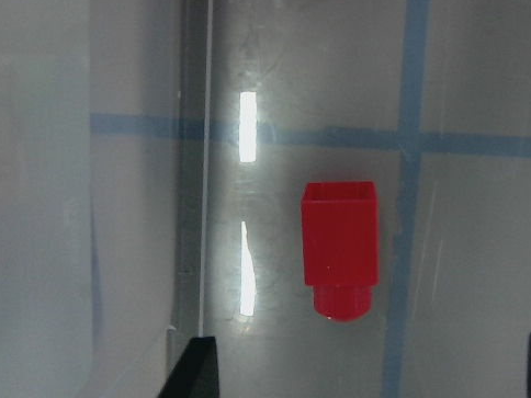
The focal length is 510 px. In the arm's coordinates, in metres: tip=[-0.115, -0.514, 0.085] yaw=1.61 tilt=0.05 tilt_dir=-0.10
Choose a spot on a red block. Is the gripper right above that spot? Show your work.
Red block: pixel (340, 249)
Where the gripper would land: (361, 284)
Gap right in the picture ≈ -0.008 m
Gap up in the picture ≈ 0.015 m
Picture right, in the arm's axes = (cos(yaw), sin(yaw)) = (cos(1.61), sin(1.61)) = (-0.039, 0.999)
Picture up, in the arm's axes = (-sin(yaw), cos(yaw)) = (-0.999, -0.039)
Move = gap right × picture right + gap up × picture up = -0.008 × (-0.039, 0.999) + 0.015 × (-0.999, -0.039) = (-0.015, -0.009) m
Goal = tip + move = (-0.115, -0.514) + (-0.015, -0.009) = (-0.130, -0.523) m
Distance to move = √((-0.015)² + (-0.009)²) = 0.017 m
Lined up (within 0.02 m)? 0.017 < 0.02, so yes
